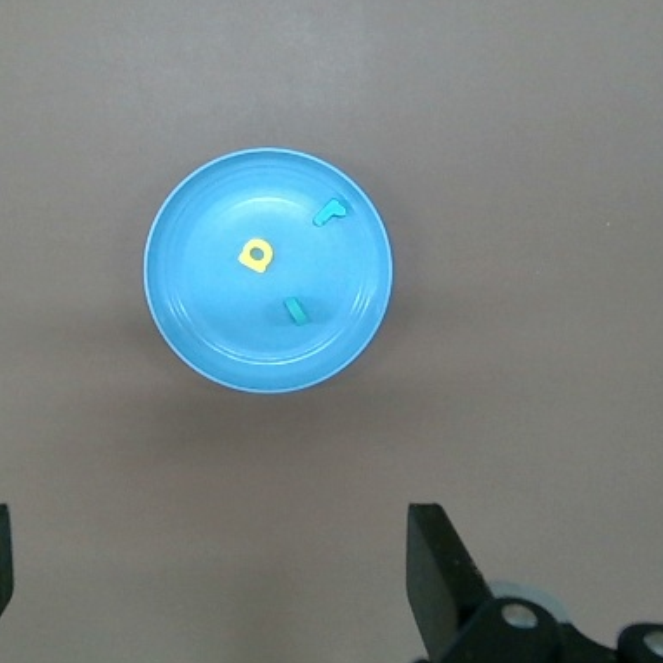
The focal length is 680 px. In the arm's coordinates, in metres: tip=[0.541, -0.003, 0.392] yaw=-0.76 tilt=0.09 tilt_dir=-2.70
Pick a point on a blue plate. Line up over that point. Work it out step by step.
Blue plate: pixel (269, 249)
Where the gripper would land: (257, 257)
Gap right in the image: about 0.009 m
Gap up in the image: about 0.006 m
Image right, in the arm's axes = (cos(yaw), sin(yaw)) = (cos(-0.76), sin(-0.76)) = (0.725, -0.689)
Image up, in the arm's axes = (-sin(yaw), cos(yaw)) = (0.689, 0.725)
Move = gap right * image right + gap up * image up = 0.009 * (0.725, -0.689) + 0.006 * (0.689, 0.725) = (0.011, -0.002) m
New position = tip + move = (0.541, -0.003) + (0.011, -0.002) = (0.552, -0.005) m
Distance to move = sqrt(0.011^2 + (-0.002)^2) = 0.011 m
Lined up to begin with (within 0.02 m)? 0.011 < 0.02, so yes
